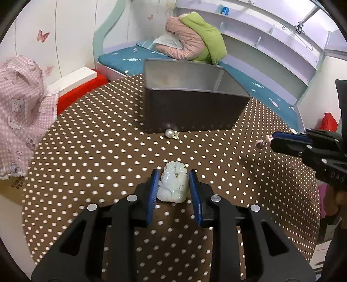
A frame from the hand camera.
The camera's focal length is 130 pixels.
| the jade pendant at [173, 184] camera range | 118 mm |
| nearer item, the point at [70, 81] vs the point at [69, 162] | The point at [69, 162] |
| depth order the pearl earring at [172, 134] vs the point at [200, 57] - farther | The point at [200, 57] |
| the dotted table at [98, 152] distance from viewpoint | 145 mm |
| the point at [158, 41] depth beyond the point at [192, 143] | 914 mm |
| viewer distance to the point at [242, 130] | 211 mm |
| the point at [253, 194] depth value | 141 mm |
| the dotted table at [98, 152] → the point at [70, 81] length | 1090 mm |
